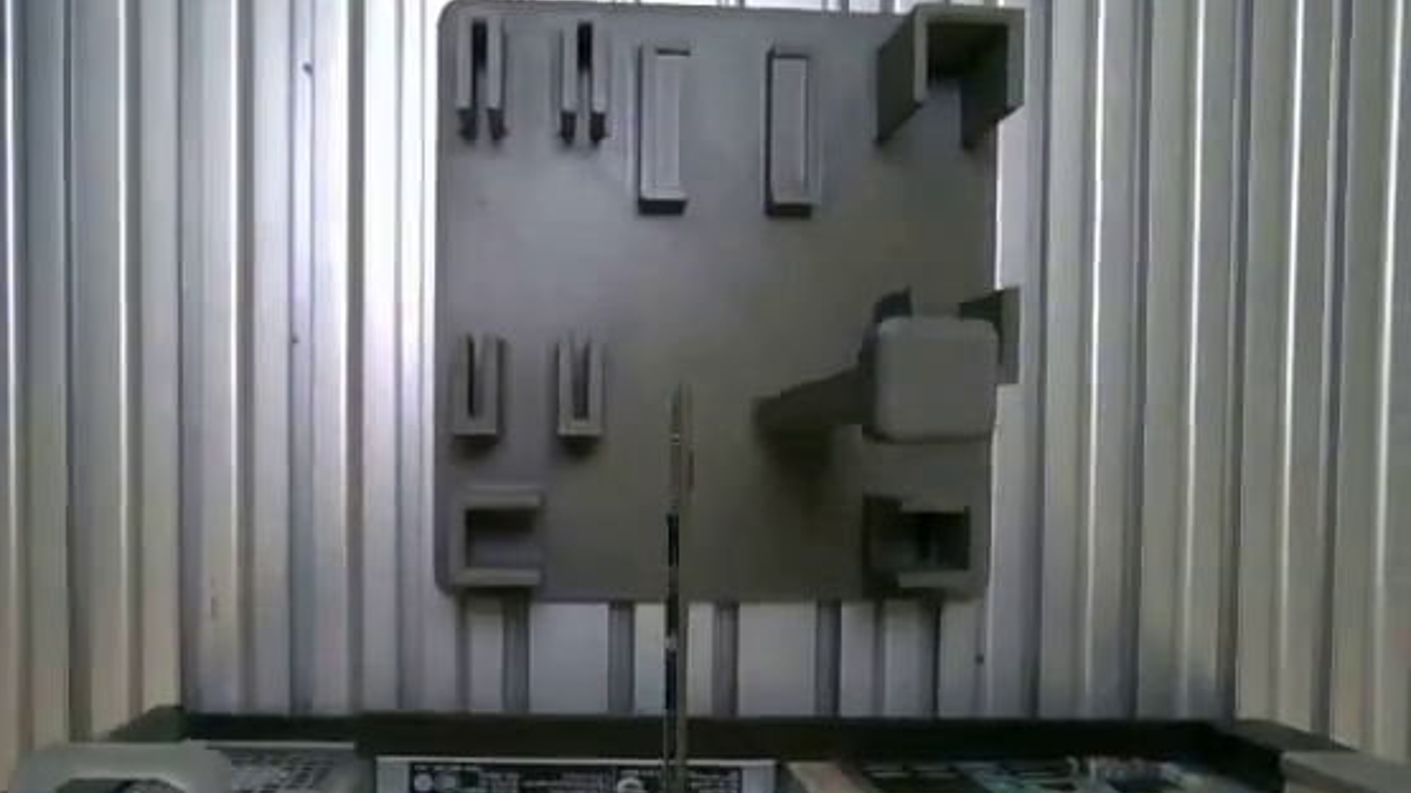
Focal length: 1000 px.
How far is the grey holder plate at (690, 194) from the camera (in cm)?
36.6
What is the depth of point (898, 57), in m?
0.348
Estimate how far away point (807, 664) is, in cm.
37.7
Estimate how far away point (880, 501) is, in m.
0.358
